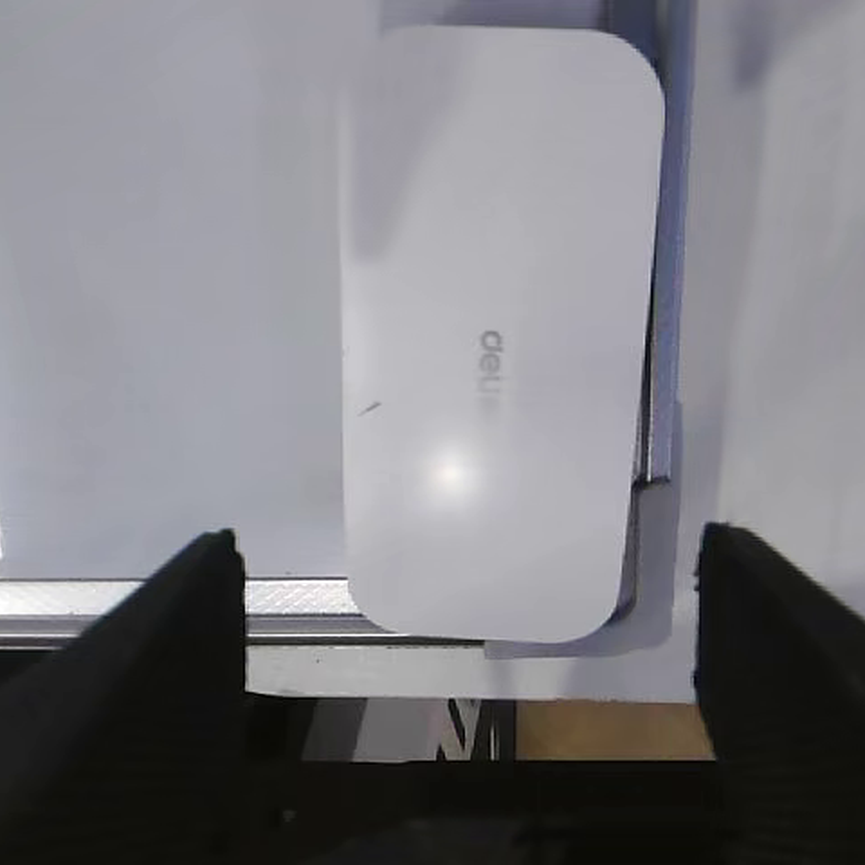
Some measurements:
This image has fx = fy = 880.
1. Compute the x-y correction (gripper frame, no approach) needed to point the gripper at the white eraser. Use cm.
right: 0.8 cm, up: 1.4 cm
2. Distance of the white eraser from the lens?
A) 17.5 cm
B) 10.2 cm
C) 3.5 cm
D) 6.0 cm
A
